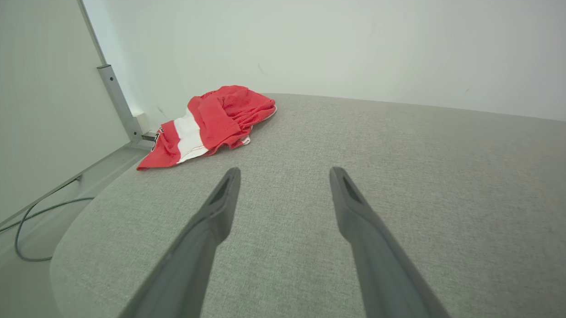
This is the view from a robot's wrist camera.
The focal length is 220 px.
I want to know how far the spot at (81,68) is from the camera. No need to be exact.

712 mm.

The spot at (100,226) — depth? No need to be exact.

240 mm.

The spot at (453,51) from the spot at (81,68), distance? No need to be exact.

1116 mm.

